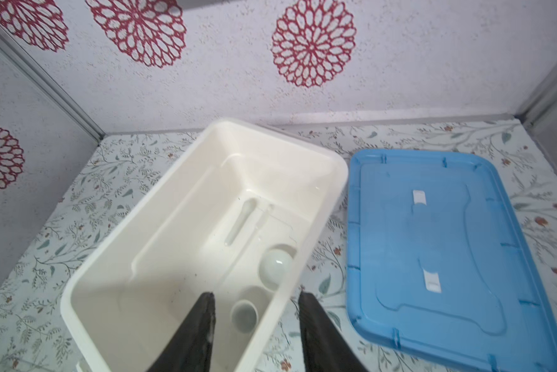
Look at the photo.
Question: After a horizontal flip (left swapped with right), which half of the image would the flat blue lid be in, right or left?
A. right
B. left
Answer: B. left

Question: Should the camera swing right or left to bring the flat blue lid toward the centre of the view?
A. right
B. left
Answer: A. right

